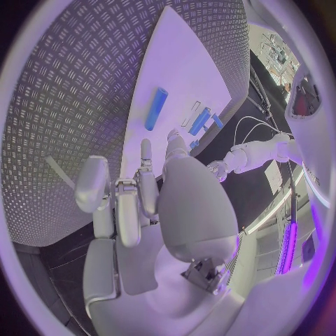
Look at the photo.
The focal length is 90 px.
farther target (the peg at (156, 109), the spot at pixel (128, 78)): peg at (156, 109)
far object the spot at pixel (183, 85) vs the spot at pixel (120, 75): spot at pixel (183, 85)
sensor-to-spot at pixel (156, 80) distance (centimeters): 9
the spot at pixel (101, 135) depth value (centimeters): 11
depth at the spot at pixel (139, 106) (centimeters): 11
dist the spot at pixel (101, 135) to the spot at pixel (156, 80) (centimeters): 9
